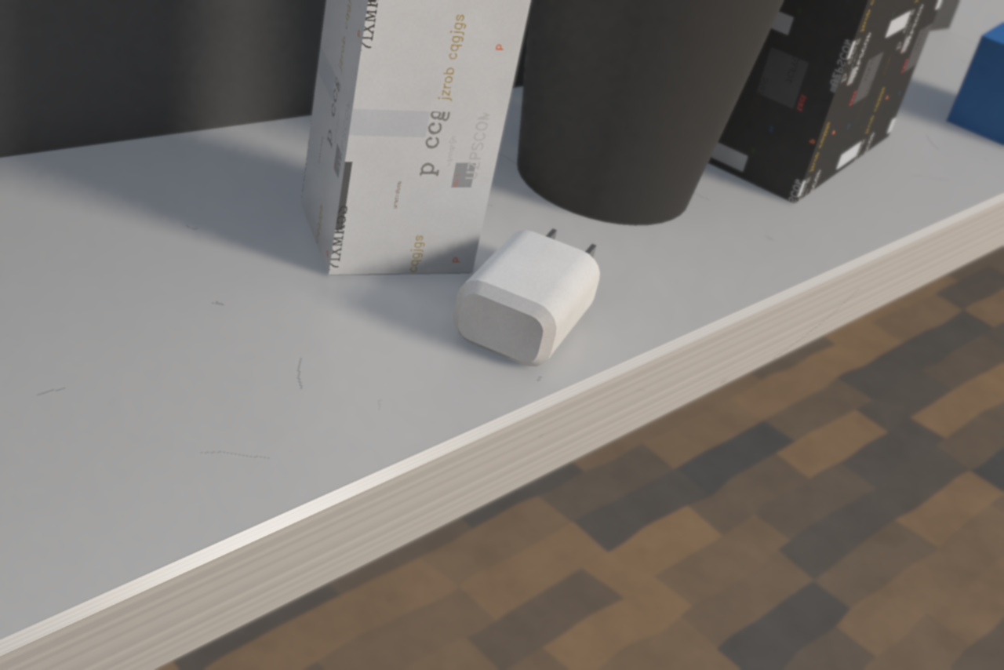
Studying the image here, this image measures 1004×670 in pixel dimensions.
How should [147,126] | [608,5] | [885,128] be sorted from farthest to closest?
[885,128] → [147,126] → [608,5]

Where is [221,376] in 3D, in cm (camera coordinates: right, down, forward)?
(-6.9, 1.0, 33.1)

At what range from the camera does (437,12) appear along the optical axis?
341 millimetres

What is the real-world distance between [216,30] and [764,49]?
183 millimetres

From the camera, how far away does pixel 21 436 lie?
0.300 meters

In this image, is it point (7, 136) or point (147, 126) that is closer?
point (7, 136)

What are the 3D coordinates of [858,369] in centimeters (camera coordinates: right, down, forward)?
(52.9, 5.2, 199.9)

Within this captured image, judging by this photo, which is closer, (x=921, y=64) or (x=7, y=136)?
(x=7, y=136)

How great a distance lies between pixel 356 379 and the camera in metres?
0.341

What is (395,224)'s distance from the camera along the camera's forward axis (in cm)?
37.4

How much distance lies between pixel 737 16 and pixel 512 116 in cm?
11.7

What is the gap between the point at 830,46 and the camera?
1.460ft

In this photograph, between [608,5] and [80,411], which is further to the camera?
[608,5]

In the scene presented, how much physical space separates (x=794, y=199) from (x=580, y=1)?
0.122m

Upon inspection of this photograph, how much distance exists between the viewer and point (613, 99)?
40.7 cm

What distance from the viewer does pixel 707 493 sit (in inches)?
66.45

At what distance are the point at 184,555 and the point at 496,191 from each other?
19.6 centimetres

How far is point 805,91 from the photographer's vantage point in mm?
456

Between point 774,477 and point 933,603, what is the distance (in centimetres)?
25.3

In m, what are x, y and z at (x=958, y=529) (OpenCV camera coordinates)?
(0.585, 0.249, 1.727)

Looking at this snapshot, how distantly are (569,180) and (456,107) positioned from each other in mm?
80

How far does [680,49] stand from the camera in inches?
15.54

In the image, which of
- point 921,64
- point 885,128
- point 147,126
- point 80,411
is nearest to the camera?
point 80,411
